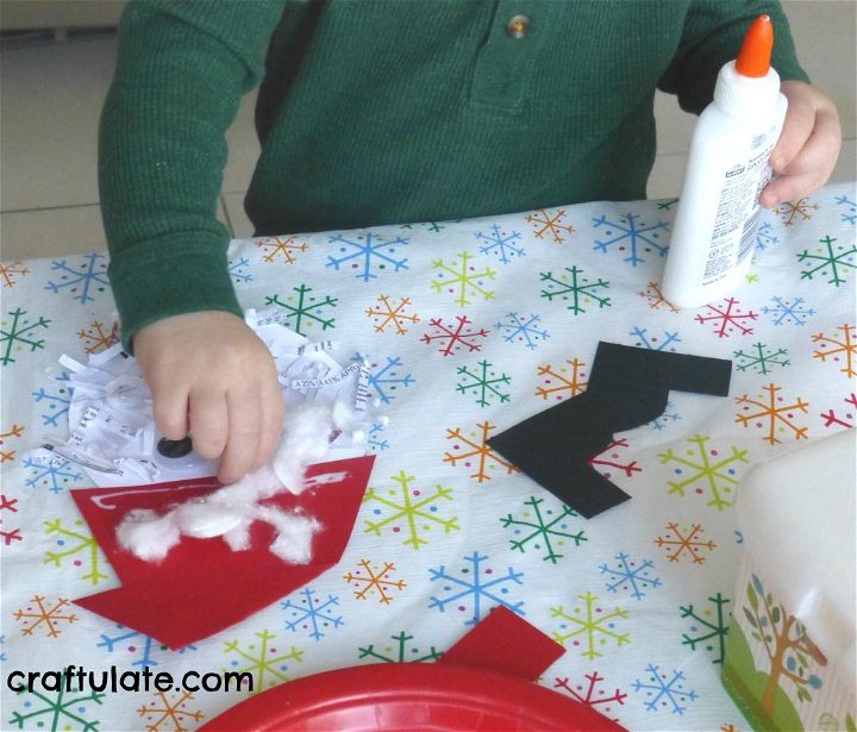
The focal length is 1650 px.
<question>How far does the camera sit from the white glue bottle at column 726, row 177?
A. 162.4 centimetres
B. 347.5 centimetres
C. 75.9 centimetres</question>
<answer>C</answer>
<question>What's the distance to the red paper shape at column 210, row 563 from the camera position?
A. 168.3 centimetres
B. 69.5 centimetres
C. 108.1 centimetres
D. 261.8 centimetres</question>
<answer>B</answer>
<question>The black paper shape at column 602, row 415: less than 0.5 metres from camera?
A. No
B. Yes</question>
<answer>A</answer>
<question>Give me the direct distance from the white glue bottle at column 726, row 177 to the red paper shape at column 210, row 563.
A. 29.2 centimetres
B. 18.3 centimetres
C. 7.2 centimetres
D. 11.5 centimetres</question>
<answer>A</answer>
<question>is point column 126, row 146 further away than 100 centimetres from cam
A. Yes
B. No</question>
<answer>B</answer>
